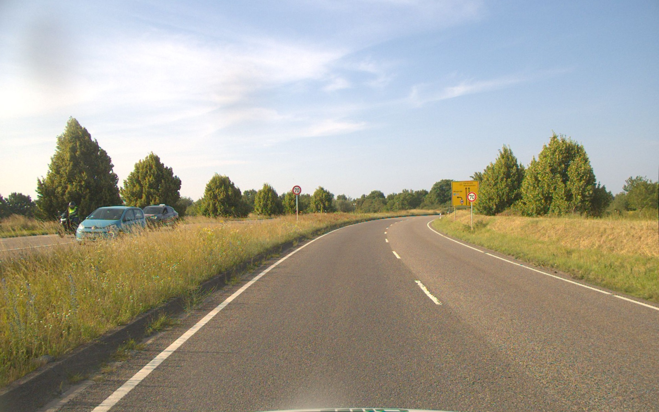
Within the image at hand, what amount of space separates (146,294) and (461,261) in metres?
11.4

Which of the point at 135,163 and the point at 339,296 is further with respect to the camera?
the point at 135,163

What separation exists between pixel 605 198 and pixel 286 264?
75.8ft

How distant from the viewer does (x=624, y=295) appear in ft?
35.1

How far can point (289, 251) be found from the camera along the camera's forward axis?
20.4m

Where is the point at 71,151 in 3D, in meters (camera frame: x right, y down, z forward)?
(-23.97, -4.42, 50.52)

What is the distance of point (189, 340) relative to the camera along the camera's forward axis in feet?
21.3

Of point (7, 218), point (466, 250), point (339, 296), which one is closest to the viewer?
point (339, 296)

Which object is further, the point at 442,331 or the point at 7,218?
the point at 7,218

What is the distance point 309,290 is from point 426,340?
418 cm

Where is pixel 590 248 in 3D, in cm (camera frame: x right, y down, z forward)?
(796, 136, 1726)

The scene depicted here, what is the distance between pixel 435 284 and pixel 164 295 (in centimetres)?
590

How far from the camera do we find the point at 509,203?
156 feet

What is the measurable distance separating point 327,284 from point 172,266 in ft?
10.4

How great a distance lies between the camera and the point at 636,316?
8.64 metres

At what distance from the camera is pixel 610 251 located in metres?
16.2

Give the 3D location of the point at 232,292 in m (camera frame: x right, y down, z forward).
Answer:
(-1.91, 1.59, 10.31)

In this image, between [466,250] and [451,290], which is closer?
[451,290]

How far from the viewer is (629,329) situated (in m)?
7.55

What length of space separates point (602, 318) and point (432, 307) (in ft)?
8.25

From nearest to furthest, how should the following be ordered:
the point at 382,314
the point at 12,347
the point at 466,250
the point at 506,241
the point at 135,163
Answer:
the point at 12,347 < the point at 382,314 < the point at 466,250 < the point at 506,241 < the point at 135,163

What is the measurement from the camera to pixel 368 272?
14056mm

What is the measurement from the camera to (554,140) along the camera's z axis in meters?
33.0
